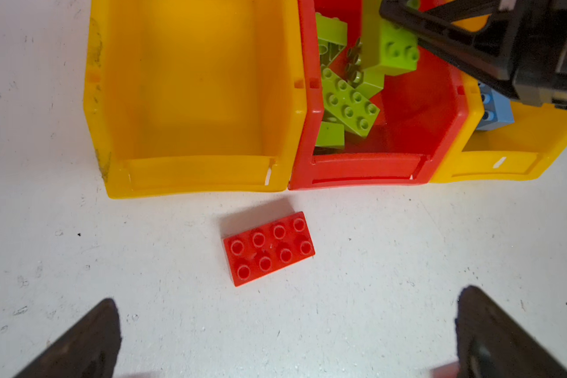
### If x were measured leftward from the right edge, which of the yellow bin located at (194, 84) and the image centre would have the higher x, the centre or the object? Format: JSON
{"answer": "the object"}

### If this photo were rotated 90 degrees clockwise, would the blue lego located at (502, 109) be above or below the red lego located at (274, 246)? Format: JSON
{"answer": "below"}

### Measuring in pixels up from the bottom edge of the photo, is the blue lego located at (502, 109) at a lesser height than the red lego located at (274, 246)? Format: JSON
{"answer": "no"}

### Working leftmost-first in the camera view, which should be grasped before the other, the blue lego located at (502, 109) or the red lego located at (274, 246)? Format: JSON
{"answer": "the red lego"}

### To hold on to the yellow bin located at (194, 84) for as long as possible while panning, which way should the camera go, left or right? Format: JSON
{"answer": "left"}

